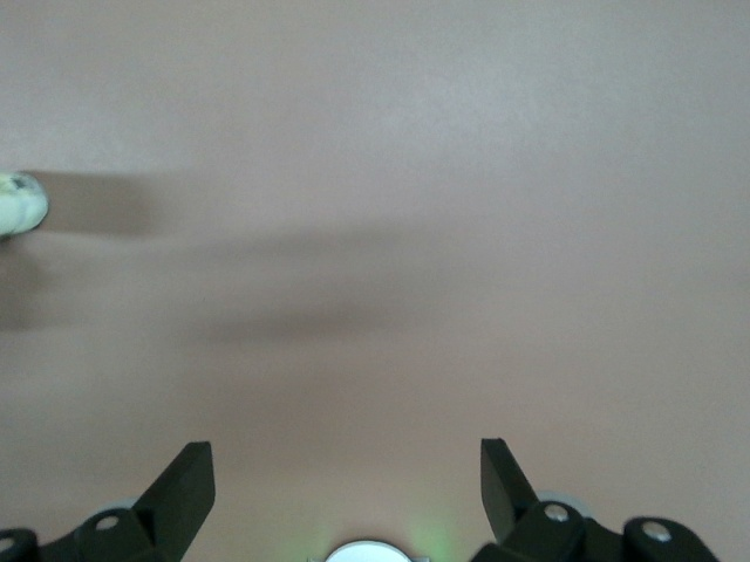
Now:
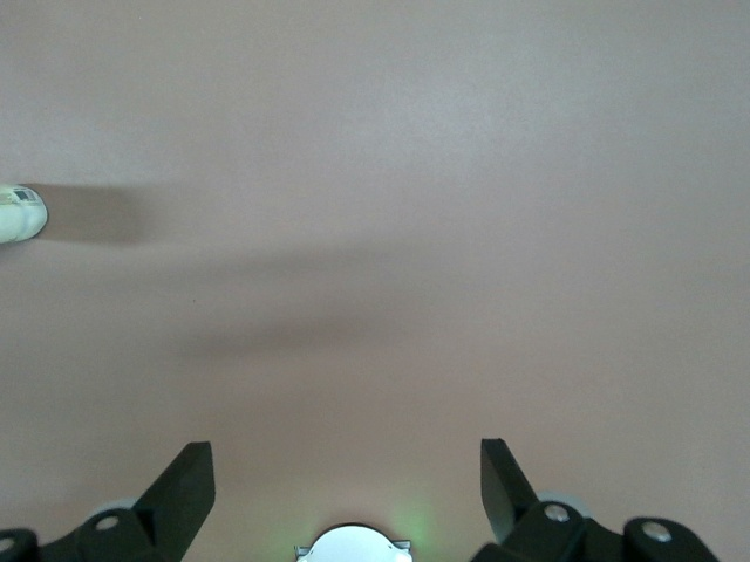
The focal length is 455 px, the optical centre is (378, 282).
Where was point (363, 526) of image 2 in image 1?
[380, 541]
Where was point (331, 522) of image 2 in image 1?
[345, 536]
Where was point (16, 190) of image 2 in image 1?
[14, 178]
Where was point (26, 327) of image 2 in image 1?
[27, 323]
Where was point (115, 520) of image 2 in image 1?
on the gripper
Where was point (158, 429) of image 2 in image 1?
[165, 433]
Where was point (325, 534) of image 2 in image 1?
[339, 549]
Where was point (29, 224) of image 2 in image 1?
[28, 215]
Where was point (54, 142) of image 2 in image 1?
[55, 125]
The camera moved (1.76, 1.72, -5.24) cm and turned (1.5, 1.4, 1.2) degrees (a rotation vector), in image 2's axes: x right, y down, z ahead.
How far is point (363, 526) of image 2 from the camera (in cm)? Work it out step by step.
In image 1: (380, 541)
Lens distortion: small
Without the rotation = (380, 541) rotated by (-1.5, -1.4, -1.2) degrees = (374, 557)
Shift in y = 557 - 526 = 31 px
Pixels from centre = 557 - 282 = 275 px
Depth = (focal length * move down - pixels from centre * move ahead) / shift = (455 * 1.72 - 275 * (-5.24)) / 31 = (782.6 - (-1441)) / 31 = 2223.6 / 31 = 71.7 cm
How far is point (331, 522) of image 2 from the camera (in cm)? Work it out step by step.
In image 1: (345, 536)
Lens distortion: small
Without the rotation = (345, 536) rotated by (-1.5, -1.4, -1.2) degrees = (339, 553)
Shift in y = 553 - 522 = 31 px
Pixels from centre = 553 - 282 = 271 px
Depth = (focal length * move down - pixels from centre * move ahead) / shift = (455 * 1.72 - 271 * (-5.24)) / 31 = (782.6 - (-1420.04)) / 31 = 2202.64 / 31 = 71.1 cm
